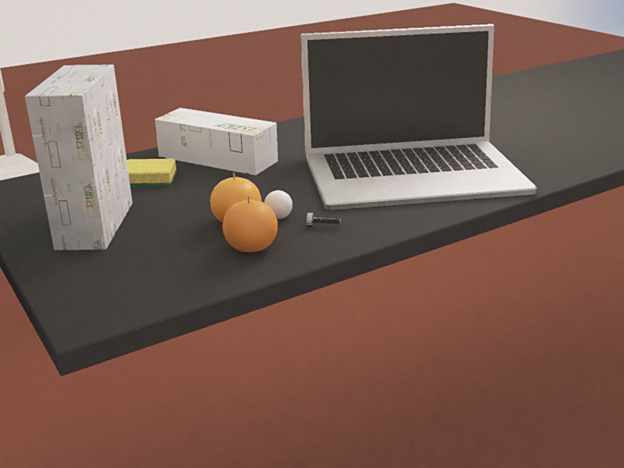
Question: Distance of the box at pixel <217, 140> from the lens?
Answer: 4.1 feet

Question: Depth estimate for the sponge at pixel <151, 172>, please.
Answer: 3.9 feet

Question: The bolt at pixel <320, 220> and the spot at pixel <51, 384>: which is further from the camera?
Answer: the spot at pixel <51, 384>

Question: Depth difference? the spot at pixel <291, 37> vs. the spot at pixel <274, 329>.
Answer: 11.8 feet

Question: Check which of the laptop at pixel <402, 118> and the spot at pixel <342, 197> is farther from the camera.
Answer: the laptop at pixel <402, 118>

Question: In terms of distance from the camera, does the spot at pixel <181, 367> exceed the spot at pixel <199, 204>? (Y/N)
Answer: Y

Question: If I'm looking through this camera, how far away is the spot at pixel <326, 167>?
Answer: 4.0 feet

